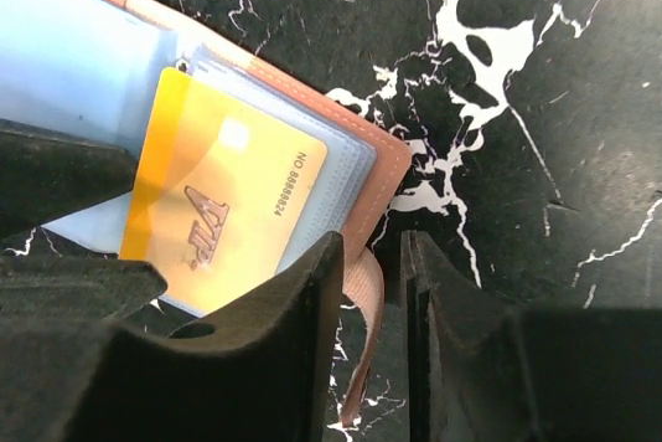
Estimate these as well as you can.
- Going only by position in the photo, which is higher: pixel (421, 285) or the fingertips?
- the fingertips
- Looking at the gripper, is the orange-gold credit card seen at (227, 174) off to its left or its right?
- left
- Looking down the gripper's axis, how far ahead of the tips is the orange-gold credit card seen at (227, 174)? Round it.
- 0.02 m
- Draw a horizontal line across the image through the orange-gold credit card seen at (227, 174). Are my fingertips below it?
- yes
